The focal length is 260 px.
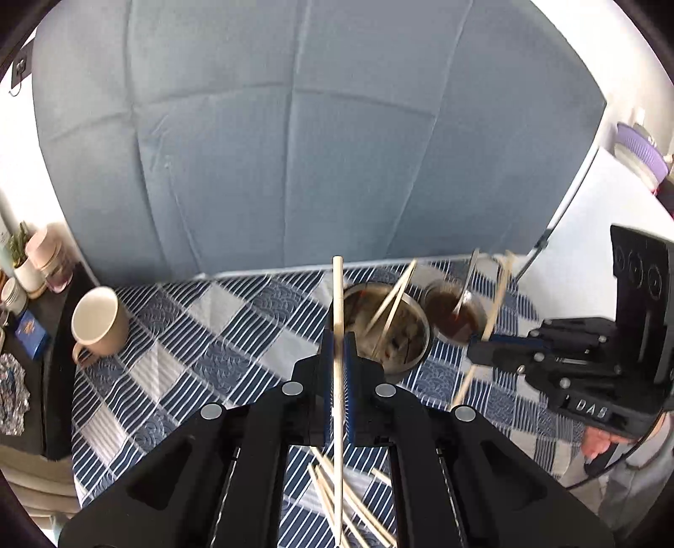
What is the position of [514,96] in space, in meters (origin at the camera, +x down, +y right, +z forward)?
(-0.305, 0.306, 0.282)

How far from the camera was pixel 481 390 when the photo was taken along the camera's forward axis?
377 millimetres

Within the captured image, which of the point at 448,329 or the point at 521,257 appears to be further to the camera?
the point at 521,257

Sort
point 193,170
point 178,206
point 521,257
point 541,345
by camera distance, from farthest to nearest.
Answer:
point 521,257 > point 178,206 > point 193,170 > point 541,345

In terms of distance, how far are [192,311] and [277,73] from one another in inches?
14.42

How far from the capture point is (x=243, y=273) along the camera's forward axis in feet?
1.469

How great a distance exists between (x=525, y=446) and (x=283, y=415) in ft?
1.687

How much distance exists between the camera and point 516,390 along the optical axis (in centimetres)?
38.5

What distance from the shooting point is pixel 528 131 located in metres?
0.341

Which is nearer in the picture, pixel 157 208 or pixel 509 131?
pixel 157 208

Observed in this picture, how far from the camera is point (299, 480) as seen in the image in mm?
248

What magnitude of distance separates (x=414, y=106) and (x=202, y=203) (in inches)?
12.61

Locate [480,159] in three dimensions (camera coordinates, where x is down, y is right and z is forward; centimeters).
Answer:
(-20.5, 25.6, 37.8)

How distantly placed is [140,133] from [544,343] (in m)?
0.444

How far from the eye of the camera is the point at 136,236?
317mm

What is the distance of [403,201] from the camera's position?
0.414 meters

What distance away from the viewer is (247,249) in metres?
0.410

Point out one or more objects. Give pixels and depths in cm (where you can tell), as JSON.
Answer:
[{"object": "beige mug", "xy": [99, 327]}, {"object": "grey padded backrest", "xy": [295, 148], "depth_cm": 29.8}, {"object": "black steel-lined cup", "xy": [392, 334], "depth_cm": 28.0}, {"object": "wooden chopstick", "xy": [338, 295], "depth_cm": 13.4}]
